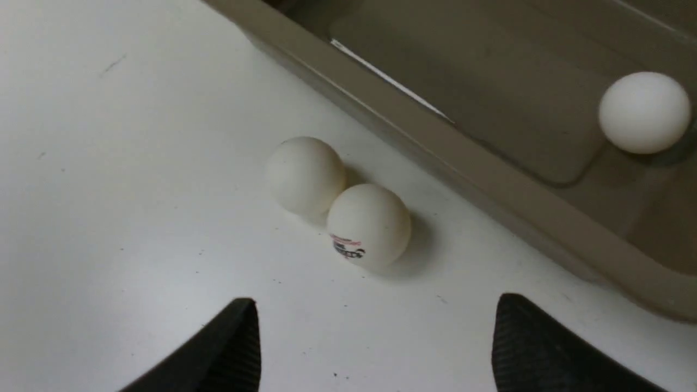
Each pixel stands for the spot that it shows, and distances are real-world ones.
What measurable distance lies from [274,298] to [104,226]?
104 millimetres

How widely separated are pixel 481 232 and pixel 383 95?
108 mm

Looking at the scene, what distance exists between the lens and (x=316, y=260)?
0.841ft

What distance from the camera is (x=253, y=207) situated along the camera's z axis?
27.0 cm

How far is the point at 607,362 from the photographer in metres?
0.085

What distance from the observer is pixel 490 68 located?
29.9 centimetres

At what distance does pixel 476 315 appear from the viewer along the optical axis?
9.50 inches

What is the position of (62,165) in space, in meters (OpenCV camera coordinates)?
(-0.170, -0.023, 0.286)

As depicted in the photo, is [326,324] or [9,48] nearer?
[326,324]

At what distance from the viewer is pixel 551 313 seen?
24.1cm

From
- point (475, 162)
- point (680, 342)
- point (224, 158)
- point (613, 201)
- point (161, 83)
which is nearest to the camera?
point (475, 162)

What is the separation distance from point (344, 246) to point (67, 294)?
14.7 cm

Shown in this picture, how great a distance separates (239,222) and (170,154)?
0.204 feet

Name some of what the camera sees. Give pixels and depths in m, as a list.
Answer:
- plain ball (305, 175): 0.237 m
- logo ball (368, 226): 0.223 m
- bin (463, 175): 0.173 m

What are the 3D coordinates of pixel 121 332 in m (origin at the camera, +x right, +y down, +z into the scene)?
(-0.117, 0.063, 0.245)

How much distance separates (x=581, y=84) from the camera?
291 millimetres

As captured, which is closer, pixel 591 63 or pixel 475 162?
pixel 475 162

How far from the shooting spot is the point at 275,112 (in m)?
0.296
